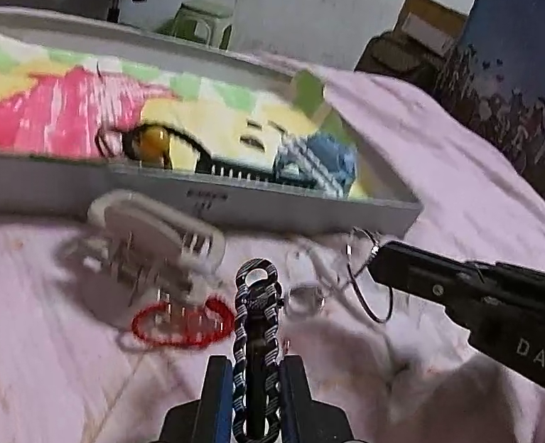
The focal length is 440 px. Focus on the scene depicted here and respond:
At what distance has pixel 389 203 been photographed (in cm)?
29.6

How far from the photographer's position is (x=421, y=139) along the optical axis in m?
0.54

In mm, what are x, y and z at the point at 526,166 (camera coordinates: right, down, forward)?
(767, -180, 1158)

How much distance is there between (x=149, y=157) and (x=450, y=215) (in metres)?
0.28

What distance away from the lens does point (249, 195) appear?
23.9cm

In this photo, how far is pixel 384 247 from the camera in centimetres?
20.4

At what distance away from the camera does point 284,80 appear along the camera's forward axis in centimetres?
48.1

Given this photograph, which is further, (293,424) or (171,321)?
(171,321)

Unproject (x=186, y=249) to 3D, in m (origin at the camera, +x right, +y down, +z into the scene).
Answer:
(-0.034, 0.011, 0.172)

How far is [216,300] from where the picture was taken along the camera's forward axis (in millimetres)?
198

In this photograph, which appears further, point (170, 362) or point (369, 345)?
point (369, 345)

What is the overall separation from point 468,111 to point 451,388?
4.376ft

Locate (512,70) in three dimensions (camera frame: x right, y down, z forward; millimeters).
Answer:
(755, -488, 1170)

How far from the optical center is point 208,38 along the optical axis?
6.372 feet

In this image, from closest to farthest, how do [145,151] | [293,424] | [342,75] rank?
[293,424] < [145,151] < [342,75]

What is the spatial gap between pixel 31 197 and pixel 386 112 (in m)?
0.50

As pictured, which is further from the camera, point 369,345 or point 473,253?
point 473,253

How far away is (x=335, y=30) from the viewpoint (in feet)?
8.23

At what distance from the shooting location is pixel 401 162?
17.10 inches

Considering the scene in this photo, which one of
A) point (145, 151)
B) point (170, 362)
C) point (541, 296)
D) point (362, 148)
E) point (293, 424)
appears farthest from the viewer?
point (362, 148)

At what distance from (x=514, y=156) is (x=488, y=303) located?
125.9cm

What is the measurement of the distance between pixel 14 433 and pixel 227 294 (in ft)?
0.41

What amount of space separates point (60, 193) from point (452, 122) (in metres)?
0.69
